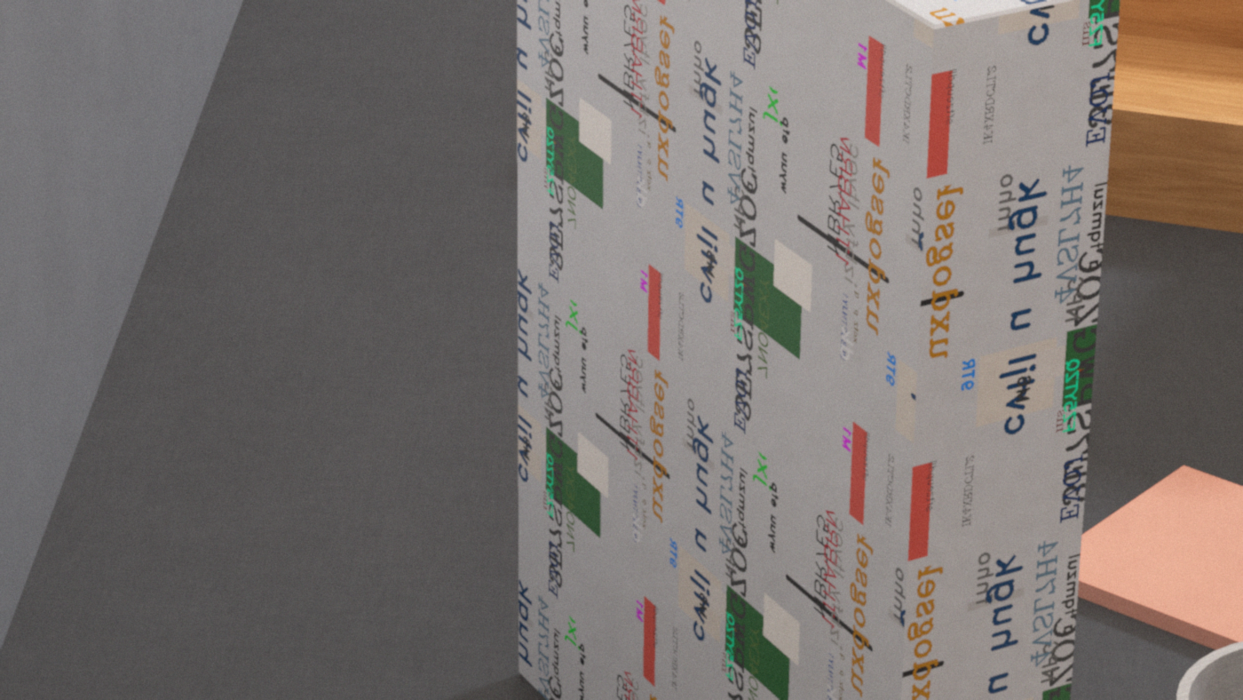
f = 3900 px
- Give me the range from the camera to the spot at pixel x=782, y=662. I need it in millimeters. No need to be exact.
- Around 1032 mm
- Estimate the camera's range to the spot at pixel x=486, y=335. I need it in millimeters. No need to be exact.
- Around 1392 mm
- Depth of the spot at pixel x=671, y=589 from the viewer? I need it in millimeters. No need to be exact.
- Around 1081 mm
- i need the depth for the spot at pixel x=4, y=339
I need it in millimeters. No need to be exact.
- Around 1188 mm
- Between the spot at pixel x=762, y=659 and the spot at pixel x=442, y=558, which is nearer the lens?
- The spot at pixel x=762, y=659
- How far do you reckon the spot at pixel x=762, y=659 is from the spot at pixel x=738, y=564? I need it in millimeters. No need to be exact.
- Around 26 mm
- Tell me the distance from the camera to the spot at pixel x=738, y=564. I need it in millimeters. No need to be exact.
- Around 1042 mm
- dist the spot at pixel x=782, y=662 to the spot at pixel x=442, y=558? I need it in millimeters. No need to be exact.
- Around 240 mm
